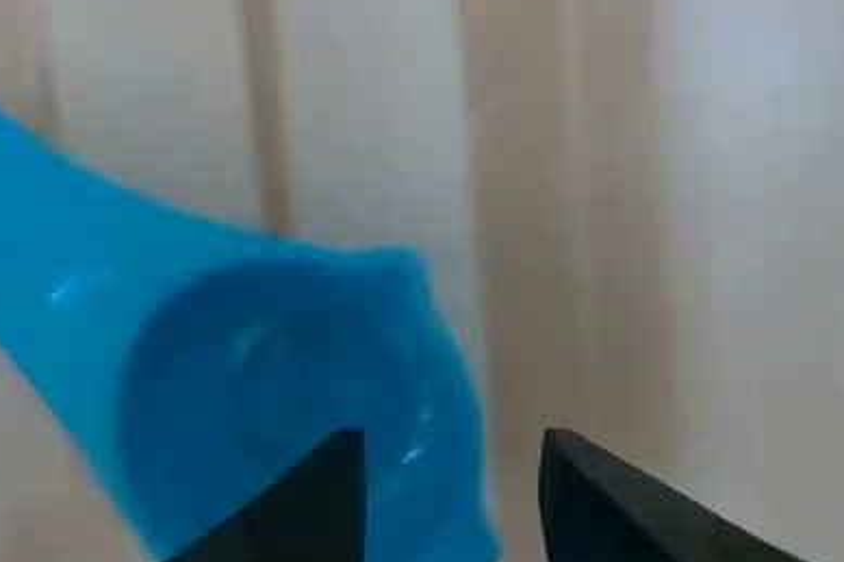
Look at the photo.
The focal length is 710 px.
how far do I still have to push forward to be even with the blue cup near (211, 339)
~0.7 inches
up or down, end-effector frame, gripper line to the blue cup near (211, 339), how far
up by 0.5 inches
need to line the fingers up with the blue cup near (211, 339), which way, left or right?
left
